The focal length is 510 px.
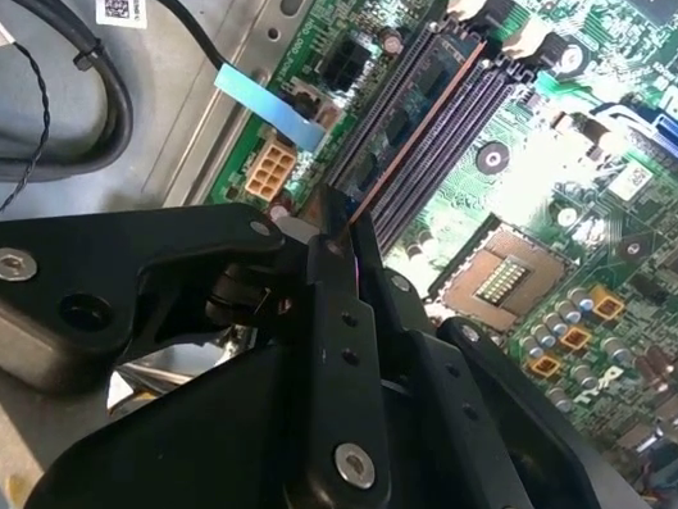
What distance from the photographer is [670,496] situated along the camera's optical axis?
21.7 cm

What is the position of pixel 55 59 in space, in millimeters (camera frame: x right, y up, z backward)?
(-94, 65, -161)

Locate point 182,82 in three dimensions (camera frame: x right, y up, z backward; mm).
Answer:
(-54, 59, -169)

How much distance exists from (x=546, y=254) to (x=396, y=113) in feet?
0.29

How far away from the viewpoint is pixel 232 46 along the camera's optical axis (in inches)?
6.45

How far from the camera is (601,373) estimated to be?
0.800 ft

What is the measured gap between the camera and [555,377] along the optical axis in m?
0.24

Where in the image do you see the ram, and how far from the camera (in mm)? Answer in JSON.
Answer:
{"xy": [400, 127], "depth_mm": 165}

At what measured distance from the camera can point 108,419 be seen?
6.7cm

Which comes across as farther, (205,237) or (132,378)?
(132,378)

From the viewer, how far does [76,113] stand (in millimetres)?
172

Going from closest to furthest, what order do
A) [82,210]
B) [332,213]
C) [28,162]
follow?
[332,213] < [28,162] < [82,210]

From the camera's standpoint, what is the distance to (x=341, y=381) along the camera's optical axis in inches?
3.00

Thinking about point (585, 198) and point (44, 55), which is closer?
point (44, 55)

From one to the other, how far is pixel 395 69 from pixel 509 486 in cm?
12.2

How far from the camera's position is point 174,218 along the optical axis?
0.323ft

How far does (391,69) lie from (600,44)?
0.07m

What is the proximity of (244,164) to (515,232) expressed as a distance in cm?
10.5
